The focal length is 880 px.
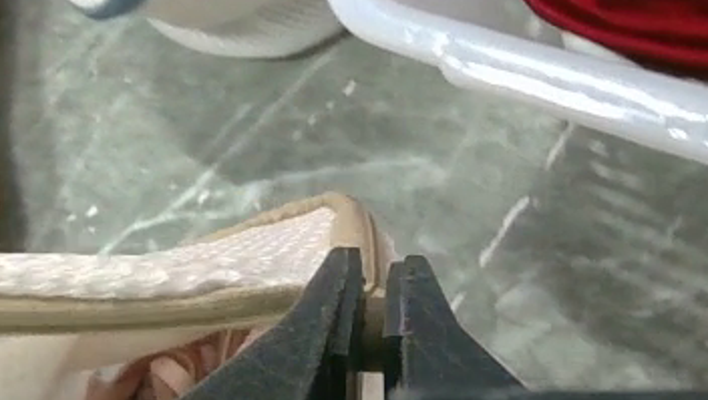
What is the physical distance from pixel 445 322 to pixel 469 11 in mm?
195

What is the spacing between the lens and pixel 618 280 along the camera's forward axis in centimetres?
28.9

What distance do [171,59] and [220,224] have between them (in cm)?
10.4

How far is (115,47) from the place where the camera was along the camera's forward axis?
18.48 inches

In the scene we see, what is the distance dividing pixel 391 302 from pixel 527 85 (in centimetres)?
11.0

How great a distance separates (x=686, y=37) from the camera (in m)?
0.252

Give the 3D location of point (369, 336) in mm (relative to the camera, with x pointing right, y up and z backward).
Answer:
(2, -16, -105)

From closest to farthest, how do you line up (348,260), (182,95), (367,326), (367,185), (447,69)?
(367,326)
(348,260)
(447,69)
(367,185)
(182,95)

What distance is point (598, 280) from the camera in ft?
0.958

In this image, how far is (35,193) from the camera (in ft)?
1.496

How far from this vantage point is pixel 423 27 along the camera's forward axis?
23.2 centimetres

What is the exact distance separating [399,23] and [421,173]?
0.114m

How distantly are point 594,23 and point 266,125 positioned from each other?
174 mm

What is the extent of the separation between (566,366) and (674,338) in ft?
0.120

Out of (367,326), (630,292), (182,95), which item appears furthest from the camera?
(182,95)

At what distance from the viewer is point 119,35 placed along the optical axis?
472 mm

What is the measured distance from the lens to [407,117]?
35.7 cm

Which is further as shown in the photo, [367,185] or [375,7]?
[367,185]

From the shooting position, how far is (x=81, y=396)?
0.535 ft

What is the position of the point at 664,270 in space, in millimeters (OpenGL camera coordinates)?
(103, -23, -282)

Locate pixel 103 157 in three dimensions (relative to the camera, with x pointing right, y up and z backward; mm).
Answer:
(-122, 21, -440)

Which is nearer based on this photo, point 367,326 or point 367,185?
point 367,326
